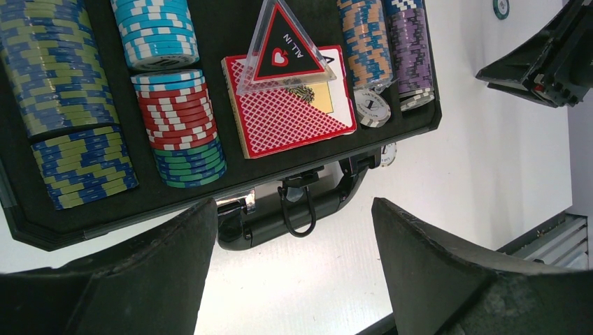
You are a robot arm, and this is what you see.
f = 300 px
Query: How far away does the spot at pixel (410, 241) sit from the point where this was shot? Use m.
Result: 0.100 m
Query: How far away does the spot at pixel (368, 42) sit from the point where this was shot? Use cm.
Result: 23.1 cm
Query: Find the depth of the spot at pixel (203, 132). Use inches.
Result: 6.8 in
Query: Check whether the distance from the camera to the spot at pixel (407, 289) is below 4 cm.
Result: No
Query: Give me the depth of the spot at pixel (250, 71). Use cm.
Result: 18.3 cm
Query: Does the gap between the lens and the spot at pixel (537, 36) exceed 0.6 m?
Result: No
